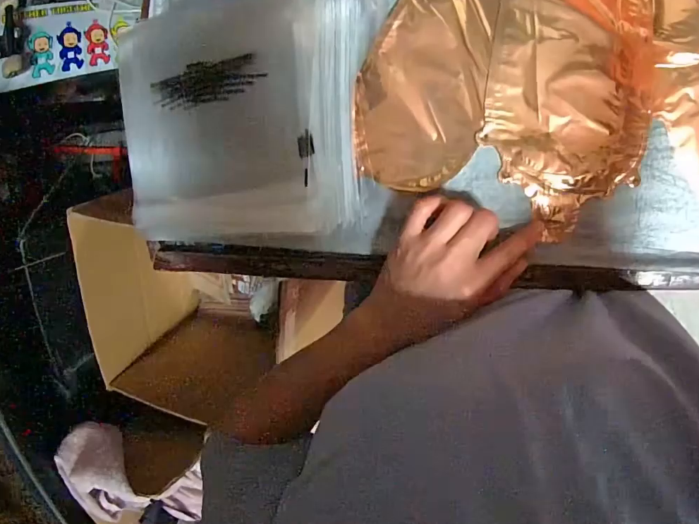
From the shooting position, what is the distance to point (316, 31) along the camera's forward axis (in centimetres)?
32.4

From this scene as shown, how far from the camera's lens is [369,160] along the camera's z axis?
1.187ft

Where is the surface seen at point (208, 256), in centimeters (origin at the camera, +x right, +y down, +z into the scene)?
(-14.8, -0.5, 43.2)

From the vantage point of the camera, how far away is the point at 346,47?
0.330 meters

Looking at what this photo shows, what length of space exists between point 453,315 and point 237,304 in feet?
2.805

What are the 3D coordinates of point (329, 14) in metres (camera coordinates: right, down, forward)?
(-0.028, -0.204, 0.321)

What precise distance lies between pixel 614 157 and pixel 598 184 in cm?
2.8

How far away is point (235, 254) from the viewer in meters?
0.419

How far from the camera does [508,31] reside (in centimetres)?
30.2

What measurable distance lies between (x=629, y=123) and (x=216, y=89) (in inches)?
14.47

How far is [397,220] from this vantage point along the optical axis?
0.372 meters

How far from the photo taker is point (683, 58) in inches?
10.41

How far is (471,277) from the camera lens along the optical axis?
31.5cm

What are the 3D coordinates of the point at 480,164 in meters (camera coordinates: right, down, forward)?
(0.107, -0.082, 0.342)

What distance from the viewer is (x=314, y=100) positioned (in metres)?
0.338

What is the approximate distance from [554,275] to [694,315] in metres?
1.174
